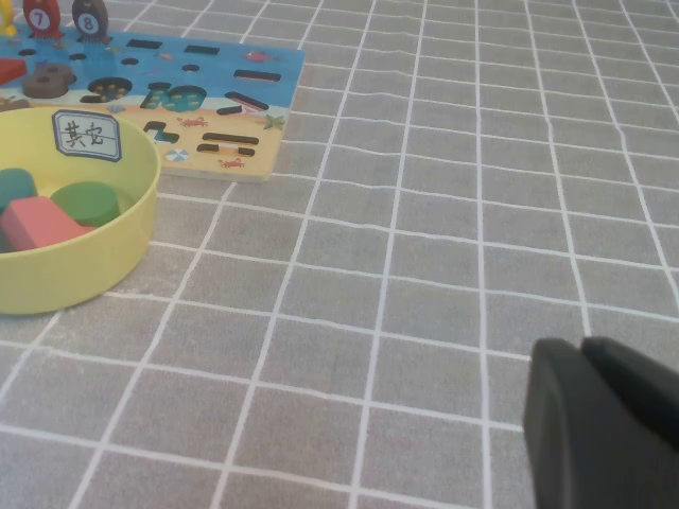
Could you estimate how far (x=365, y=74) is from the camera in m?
0.489

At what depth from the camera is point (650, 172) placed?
0.405 m

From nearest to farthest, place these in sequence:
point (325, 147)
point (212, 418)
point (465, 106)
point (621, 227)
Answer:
point (212, 418)
point (621, 227)
point (325, 147)
point (465, 106)

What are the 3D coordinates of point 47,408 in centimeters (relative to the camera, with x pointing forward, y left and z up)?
(25.3, 11.1, -5.8)

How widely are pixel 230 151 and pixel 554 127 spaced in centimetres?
22.0

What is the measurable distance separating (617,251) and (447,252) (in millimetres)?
91

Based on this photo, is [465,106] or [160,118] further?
[465,106]

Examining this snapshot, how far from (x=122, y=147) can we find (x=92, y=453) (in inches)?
6.50

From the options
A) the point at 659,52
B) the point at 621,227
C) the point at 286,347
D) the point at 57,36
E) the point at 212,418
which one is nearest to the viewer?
the point at 212,418

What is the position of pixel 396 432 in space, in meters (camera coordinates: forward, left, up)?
(0.252, -0.026, -0.067)

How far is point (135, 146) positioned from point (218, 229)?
0.059 m

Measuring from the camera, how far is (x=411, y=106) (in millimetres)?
456

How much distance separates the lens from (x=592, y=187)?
0.389m

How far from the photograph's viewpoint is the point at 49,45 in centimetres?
49.4

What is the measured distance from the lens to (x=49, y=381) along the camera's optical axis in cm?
26.3

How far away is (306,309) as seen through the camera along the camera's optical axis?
30.0 cm

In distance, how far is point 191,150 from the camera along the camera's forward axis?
0.394 meters

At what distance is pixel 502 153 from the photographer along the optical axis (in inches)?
16.28

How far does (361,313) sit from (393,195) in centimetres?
9.8

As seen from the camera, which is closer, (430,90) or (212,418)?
(212,418)

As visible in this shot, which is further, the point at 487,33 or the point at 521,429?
the point at 487,33

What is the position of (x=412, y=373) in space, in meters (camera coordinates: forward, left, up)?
(0.274, -0.035, -0.048)

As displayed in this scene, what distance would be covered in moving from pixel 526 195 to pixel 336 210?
0.114 metres
